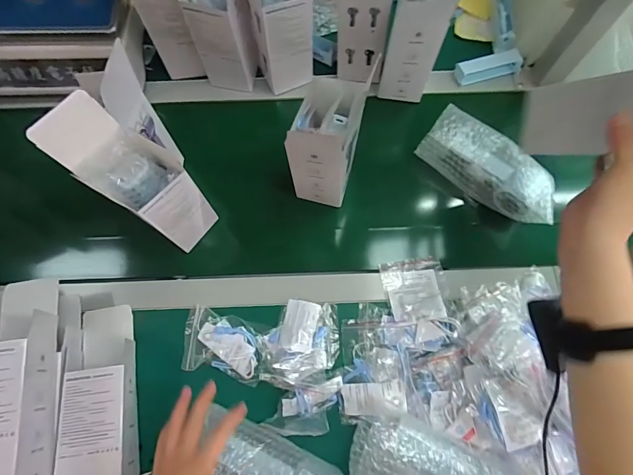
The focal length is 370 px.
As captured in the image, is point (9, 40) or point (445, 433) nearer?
point (445, 433)

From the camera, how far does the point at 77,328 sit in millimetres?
518

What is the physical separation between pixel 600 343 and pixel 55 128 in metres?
0.520

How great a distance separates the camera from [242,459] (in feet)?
1.409

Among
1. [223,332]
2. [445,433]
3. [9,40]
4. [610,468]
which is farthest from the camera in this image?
[9,40]

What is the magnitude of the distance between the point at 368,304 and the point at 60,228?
652mm

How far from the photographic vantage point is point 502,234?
617mm

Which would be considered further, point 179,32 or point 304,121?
point 179,32

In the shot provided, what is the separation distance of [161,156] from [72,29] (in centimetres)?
30.4

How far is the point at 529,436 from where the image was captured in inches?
16.86

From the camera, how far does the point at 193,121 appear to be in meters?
0.745

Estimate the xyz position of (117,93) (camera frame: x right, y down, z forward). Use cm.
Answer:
(-20.6, -14.9, 38.6)

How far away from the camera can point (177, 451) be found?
14.95 inches

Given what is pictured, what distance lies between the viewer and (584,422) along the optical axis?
0.308 m

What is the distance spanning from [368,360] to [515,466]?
0.199 metres

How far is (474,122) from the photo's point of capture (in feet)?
1.771

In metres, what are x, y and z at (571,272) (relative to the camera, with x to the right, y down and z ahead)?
(0.225, 0.031, 0.329)

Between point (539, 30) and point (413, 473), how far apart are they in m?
0.641

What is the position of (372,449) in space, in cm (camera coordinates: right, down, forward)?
(6.0, 22.7, 40.1)

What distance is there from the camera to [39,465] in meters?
0.386

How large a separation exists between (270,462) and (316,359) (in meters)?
0.129

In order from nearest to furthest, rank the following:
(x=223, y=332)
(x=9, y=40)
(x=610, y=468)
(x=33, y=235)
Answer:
(x=610, y=468) → (x=223, y=332) → (x=9, y=40) → (x=33, y=235)

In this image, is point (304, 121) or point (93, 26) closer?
point (304, 121)
